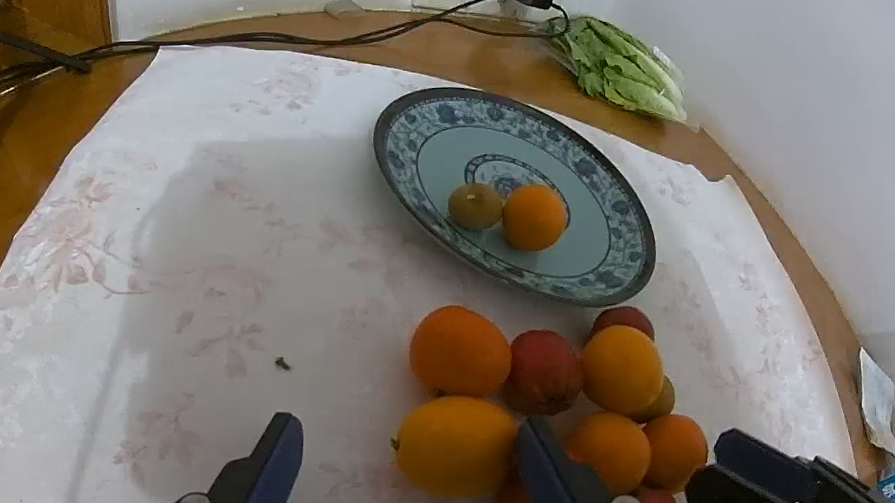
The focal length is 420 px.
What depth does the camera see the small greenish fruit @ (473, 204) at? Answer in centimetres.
18.2
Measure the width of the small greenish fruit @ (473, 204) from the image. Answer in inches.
1.0
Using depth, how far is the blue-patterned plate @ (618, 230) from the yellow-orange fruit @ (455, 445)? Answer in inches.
7.4
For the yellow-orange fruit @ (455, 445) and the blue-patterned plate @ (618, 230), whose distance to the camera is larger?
blue-patterned plate
